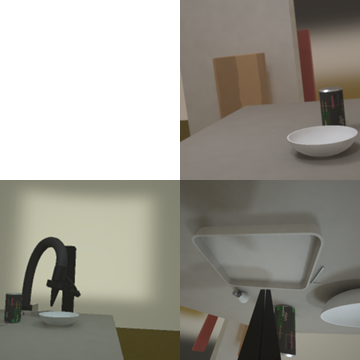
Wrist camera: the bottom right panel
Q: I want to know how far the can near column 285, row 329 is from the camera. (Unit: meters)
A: 0.273m
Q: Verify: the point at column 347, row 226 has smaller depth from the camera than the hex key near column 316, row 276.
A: yes
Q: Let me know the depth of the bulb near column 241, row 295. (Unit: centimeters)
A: 26.0cm
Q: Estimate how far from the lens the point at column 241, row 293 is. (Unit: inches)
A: 10.3in
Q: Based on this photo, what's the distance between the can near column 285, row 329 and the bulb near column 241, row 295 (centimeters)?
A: 14.8cm
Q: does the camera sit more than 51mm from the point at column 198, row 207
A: yes
